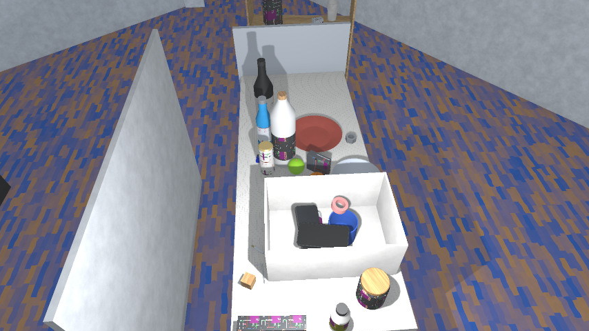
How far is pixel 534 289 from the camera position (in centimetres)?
190.2

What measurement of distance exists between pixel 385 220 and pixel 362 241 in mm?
99

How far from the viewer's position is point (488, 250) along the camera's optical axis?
2054 mm

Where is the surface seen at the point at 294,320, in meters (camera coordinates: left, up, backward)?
(0.001, -0.410, -0.980)

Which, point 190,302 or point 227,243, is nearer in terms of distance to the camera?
point 190,302

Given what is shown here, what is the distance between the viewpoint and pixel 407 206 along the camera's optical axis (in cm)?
225.7

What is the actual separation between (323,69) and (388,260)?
108.0cm

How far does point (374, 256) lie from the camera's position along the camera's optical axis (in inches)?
40.02

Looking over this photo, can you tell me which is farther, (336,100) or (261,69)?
(336,100)

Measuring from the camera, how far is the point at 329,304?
1.050 m

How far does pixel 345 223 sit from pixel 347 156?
0.318 metres

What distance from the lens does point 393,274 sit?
110.8cm

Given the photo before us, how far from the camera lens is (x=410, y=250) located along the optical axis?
205.5cm

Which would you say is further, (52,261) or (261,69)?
(52,261)

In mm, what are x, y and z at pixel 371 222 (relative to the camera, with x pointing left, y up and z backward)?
(-255, -189, -1232)

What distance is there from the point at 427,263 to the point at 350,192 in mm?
1050

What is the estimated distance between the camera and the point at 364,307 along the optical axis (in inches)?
40.76
